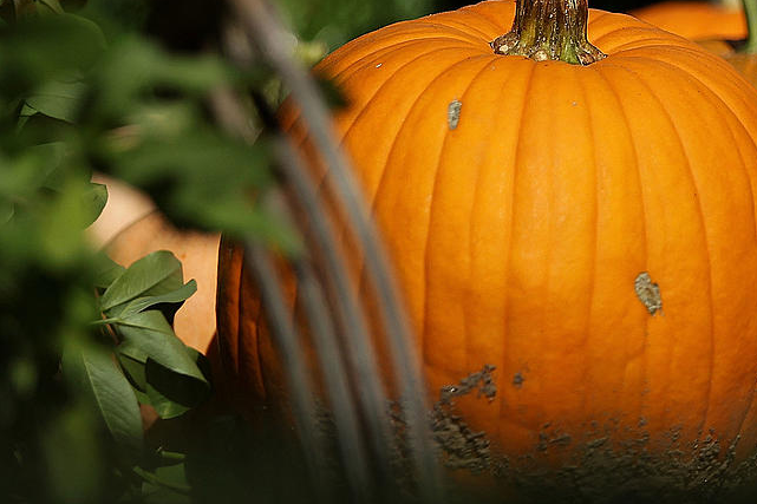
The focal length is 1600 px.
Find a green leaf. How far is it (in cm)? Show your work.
Pixel: (108, 393)
Edge pixels: (79, 349), (141, 449)
Apparent size = sqrt((141 - 79)^2 + (449 - 349)^2) = 118 px
Physical size: about 5.3 cm
Depth = focal length * physical size / apparent size = 1600 * 5.3 / 118 = 71.9 cm
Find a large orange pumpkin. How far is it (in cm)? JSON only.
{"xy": [575, 222], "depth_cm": 75.8}
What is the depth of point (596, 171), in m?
0.76
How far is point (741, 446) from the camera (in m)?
0.81
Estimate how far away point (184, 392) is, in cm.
78.7
